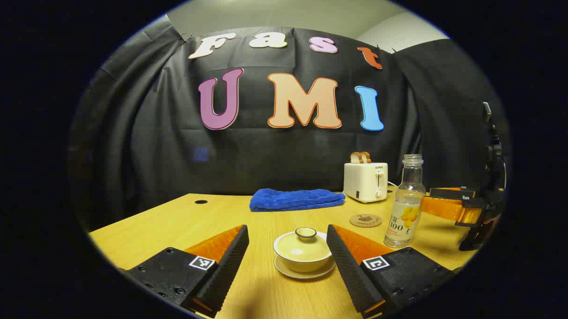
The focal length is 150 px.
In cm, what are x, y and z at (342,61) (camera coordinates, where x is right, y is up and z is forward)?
(34.5, 67.8, 67.3)

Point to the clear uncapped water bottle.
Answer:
(406, 202)

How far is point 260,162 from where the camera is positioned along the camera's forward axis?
2.148 feet

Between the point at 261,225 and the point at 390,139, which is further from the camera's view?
the point at 390,139

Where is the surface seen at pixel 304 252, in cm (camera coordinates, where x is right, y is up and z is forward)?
(2.2, -11.6, 13.6)

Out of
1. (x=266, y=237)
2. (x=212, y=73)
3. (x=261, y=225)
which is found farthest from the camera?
(x=212, y=73)

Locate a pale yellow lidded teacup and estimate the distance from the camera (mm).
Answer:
[303,252], 136 mm

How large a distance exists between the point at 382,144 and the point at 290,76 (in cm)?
62.1

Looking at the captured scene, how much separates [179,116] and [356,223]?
853 millimetres

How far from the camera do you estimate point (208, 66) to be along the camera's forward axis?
1.978 feet

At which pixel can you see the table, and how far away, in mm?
(175, 225), 270 mm

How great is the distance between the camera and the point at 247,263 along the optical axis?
18.1cm

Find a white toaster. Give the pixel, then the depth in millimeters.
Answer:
(366, 181), 456 millimeters

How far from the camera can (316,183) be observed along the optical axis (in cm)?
66.9

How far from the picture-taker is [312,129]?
664 millimetres

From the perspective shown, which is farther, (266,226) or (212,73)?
(212,73)

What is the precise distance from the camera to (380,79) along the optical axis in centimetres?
68.0

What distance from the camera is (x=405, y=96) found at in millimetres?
677

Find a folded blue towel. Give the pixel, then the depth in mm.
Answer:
(295,199), 523 mm

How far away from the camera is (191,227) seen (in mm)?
285

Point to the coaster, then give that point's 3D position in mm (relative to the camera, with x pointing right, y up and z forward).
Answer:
[365,221], at (207, -177, 311)

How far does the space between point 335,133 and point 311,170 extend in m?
0.230

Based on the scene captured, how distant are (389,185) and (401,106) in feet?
1.863
